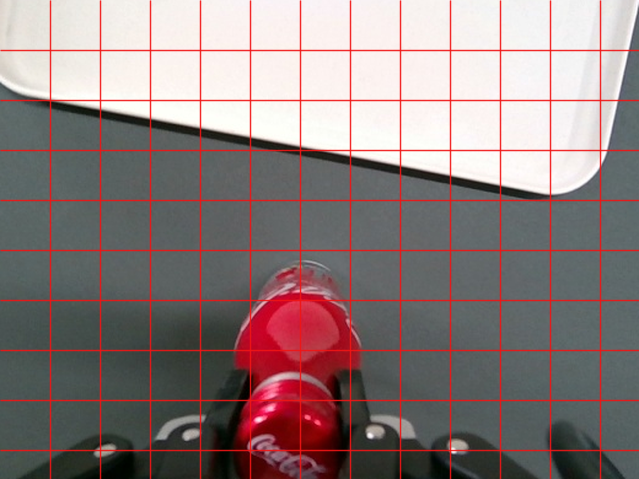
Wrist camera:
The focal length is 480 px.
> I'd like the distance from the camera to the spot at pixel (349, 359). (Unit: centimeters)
about 16.8 centimeters
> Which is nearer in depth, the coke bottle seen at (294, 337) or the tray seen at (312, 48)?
the coke bottle
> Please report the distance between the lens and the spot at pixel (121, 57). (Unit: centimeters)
about 27.8 centimeters
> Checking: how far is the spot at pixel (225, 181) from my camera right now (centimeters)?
about 28.7 centimeters
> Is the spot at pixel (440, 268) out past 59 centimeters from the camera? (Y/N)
N
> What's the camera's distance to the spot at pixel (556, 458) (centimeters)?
about 10.1 centimeters
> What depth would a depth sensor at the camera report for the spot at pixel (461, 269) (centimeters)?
about 29.8 centimeters
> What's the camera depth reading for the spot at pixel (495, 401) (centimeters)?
about 30.5 centimeters
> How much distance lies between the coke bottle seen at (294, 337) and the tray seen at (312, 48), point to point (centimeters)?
about 19.1 centimeters
